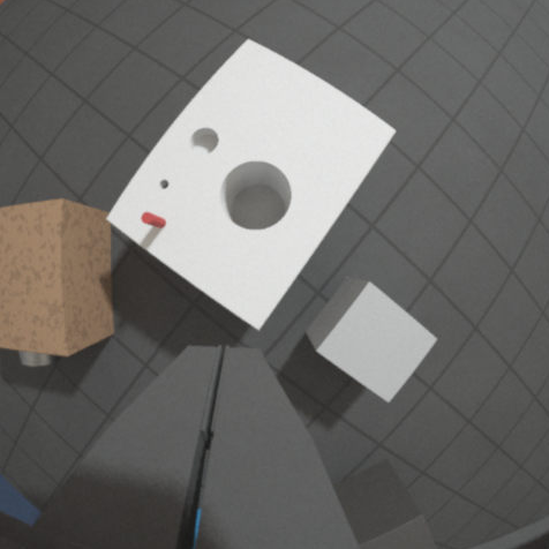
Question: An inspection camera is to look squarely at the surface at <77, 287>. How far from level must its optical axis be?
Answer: 0°

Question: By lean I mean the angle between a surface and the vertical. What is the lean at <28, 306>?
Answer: 90°

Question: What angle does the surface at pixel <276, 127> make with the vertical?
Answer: 90°

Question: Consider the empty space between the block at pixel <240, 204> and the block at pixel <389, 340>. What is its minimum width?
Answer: 0.03 m

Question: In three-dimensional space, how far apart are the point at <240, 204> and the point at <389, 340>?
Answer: 0.10 m

